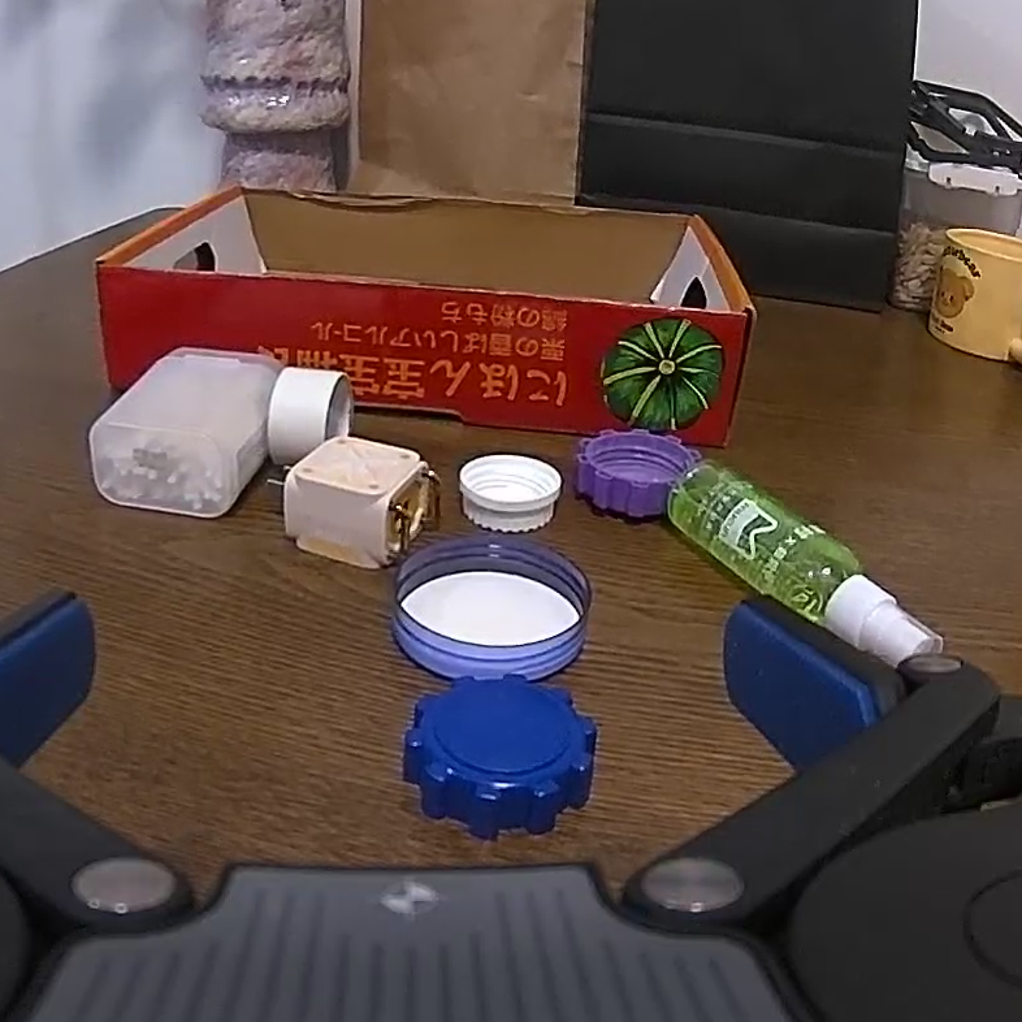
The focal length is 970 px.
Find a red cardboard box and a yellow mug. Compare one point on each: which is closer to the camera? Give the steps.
Red cardboard box: pixel (550, 317), depth ≈ 45.4 cm
Yellow mug: pixel (997, 306), depth ≈ 60.3 cm
Depths: 45.4 < 60.3
Answer: red cardboard box
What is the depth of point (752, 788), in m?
0.252
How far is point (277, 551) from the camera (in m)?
0.368
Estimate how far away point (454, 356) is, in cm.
46.9
